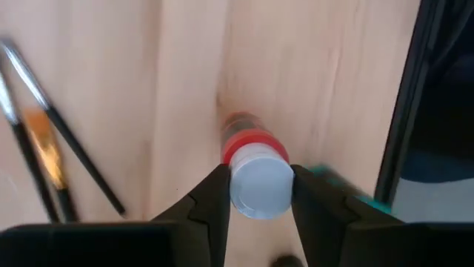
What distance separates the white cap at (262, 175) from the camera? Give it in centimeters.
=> 9.2 cm
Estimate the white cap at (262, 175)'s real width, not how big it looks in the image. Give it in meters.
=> 0.024 m
